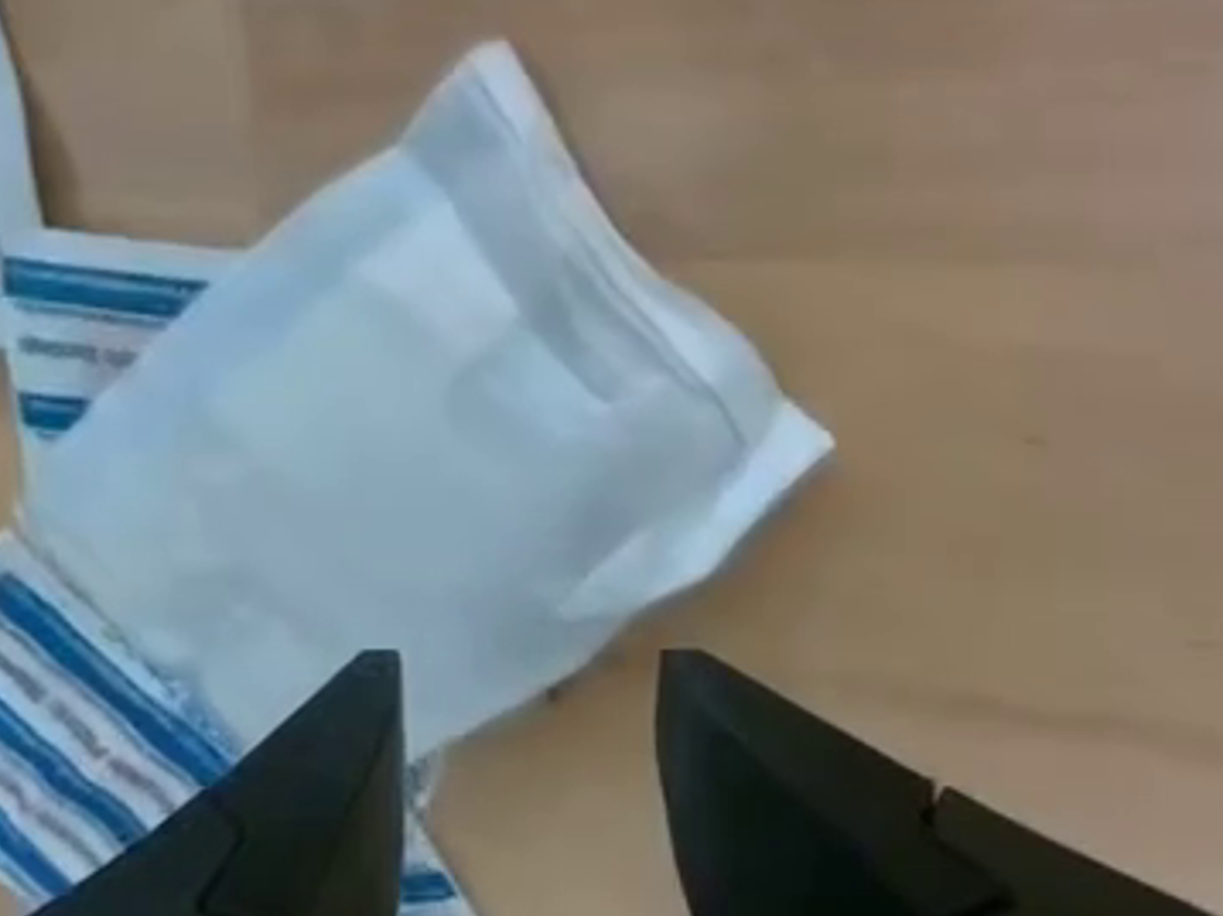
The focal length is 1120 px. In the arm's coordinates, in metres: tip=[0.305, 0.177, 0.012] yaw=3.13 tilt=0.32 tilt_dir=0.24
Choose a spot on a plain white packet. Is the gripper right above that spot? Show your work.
Plain white packet: pixel (391, 463)
Where the gripper would land: (589, 634)
Error right in the image: about -0.022 m
Error up in the image: about 0.018 m
Image right, in the arm's axes = (cos(yaw), sin(yaw)) = (cos(3.13), sin(3.13)) = (-1.000, 0.012)
Image up, in the arm's axes = (-sin(yaw), cos(yaw)) = (-0.012, -1.000)
Move = error right * image right + error up * image up = -0.022 * (-1.000, 0.012) + 0.018 * (-0.012, -1.000) = (0.022, -0.018) m
Goal = tip + move = (0.305, 0.177) + (0.022, -0.018) = (0.327, 0.159) m
Length of the move = sqrt(0.022^2 + (-0.018)^2) = 0.028 m
Lined up (within 0.02 m)? 0.028 >= 0.02, so no
